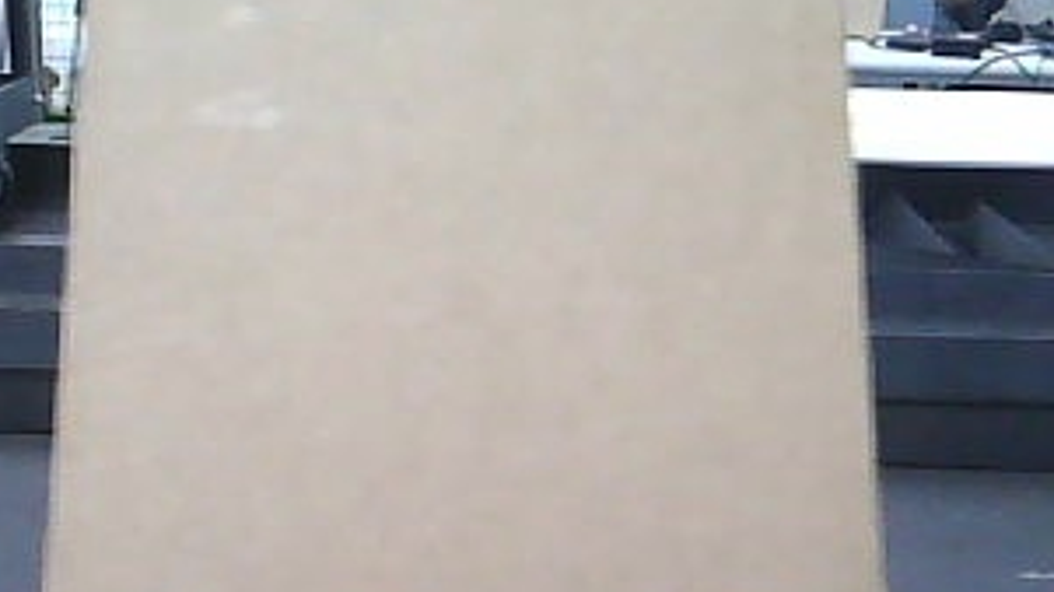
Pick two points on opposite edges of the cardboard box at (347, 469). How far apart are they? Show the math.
Real size ≈ 4.5 cm
Endpoints: (54, 469), (873, 469)
Apparent size = 873 - 54 = 819 px
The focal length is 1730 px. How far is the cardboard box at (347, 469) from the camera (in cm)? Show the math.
Distance from the camera = focal length × real size / apparent size = 1730 × 4.5 / 819 = 9.5 cm
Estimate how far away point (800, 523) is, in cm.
9.3
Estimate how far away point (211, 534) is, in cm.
9.4
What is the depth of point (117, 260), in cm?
9.6
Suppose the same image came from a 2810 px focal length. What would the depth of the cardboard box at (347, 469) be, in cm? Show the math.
Distance from the camera = focal length × real size / apparent size = 2810 × 4.5 / 819 = 15.4 cm
